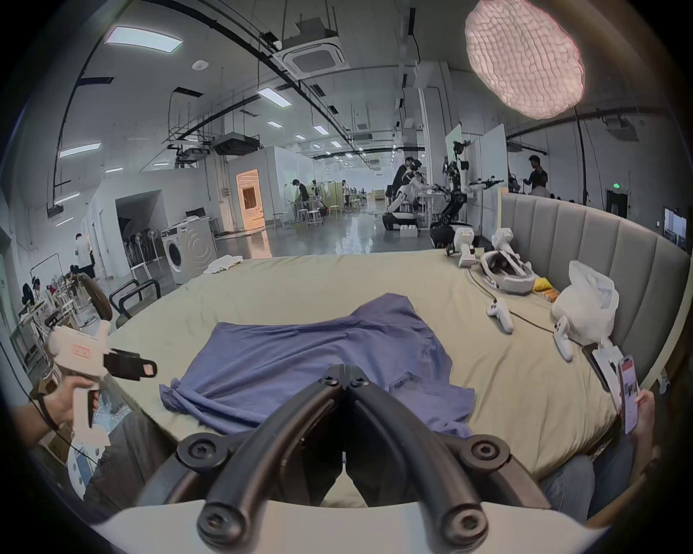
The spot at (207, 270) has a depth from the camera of 1.23 meters.
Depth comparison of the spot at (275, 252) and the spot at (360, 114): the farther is the spot at (360, 114).
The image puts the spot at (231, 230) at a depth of 6.86 meters.
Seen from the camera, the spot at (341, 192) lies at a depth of 6.54 meters.
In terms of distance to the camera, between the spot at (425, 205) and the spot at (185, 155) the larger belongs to the spot at (185, 155).
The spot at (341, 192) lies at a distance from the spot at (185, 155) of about 5.81 meters.
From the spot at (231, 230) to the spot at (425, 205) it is 6.66 meters.
